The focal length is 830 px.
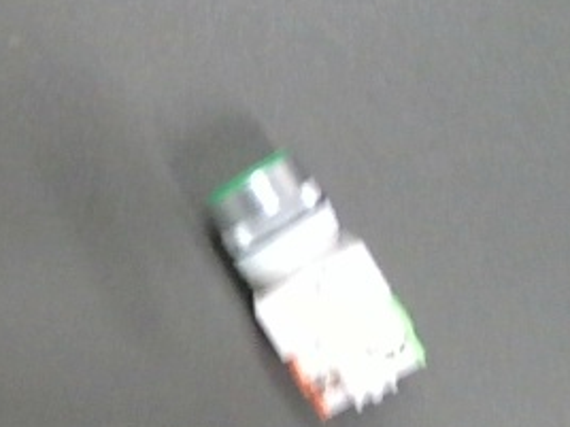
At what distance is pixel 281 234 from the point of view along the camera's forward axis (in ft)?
0.66

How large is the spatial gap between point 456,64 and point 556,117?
0.100 ft

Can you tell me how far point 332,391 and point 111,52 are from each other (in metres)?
0.11

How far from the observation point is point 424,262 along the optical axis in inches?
9.29

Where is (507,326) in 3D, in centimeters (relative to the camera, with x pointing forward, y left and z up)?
(23.9, -6.1, -3.2)

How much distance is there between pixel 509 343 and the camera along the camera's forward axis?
0.784 ft

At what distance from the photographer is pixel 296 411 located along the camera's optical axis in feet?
0.78

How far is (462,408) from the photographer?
0.786ft

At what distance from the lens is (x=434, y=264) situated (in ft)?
0.78

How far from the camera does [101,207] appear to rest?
229 millimetres

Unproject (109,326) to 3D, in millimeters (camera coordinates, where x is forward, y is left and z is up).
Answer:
(232, 51, -32)

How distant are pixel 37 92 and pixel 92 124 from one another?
0.02 m

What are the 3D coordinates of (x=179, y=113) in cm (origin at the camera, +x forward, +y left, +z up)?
(22.9, 2.9, 2.7)

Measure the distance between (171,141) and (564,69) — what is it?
106 mm

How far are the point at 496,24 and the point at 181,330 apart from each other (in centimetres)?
11.8

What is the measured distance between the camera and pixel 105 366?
0.23 meters

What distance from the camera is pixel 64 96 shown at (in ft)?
0.74
